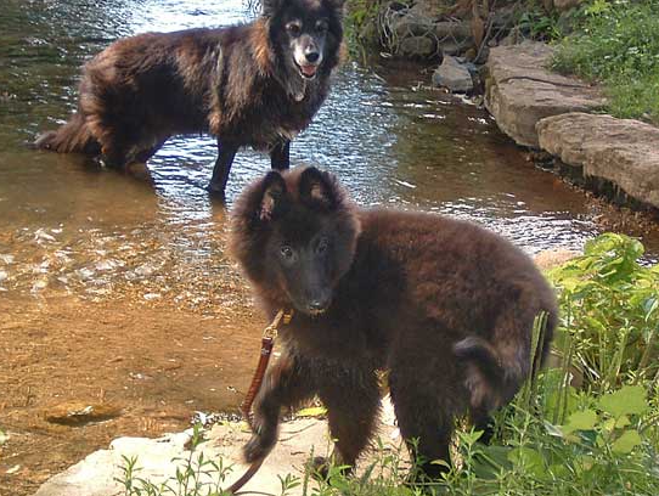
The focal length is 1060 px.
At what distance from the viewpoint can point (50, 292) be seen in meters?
2.64

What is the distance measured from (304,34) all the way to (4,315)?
1.35 m

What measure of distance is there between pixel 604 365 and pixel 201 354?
88cm

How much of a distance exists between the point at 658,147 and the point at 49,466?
5.46ft

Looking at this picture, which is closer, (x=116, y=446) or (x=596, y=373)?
(x=116, y=446)

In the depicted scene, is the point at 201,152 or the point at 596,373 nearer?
the point at 596,373

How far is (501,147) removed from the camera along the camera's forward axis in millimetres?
3305

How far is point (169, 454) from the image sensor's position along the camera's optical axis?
188 cm

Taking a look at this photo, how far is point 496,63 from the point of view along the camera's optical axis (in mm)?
3601

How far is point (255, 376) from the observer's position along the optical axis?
6.37ft

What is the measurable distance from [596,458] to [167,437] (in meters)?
0.78

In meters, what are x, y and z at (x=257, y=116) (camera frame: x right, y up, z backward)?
(-0.25, 0.45, -3.61)

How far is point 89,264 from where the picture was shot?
111 inches

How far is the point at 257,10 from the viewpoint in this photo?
3331mm

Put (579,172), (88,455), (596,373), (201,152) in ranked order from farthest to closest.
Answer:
(201,152) → (579,172) → (596,373) → (88,455)

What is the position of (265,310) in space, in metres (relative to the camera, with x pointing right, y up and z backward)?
(-0.12, -0.12, -2.07)

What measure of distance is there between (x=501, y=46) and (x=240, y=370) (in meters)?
1.78

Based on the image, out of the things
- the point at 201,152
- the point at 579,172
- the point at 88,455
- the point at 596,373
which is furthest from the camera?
the point at 201,152

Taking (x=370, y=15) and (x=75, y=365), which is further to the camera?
(x=370, y=15)

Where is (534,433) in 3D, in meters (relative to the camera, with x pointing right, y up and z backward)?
(0.36, -0.32, -1.85)

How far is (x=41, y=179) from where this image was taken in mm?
3085

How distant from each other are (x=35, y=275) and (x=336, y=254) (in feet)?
3.53

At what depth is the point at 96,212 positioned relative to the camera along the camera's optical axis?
10.2 ft
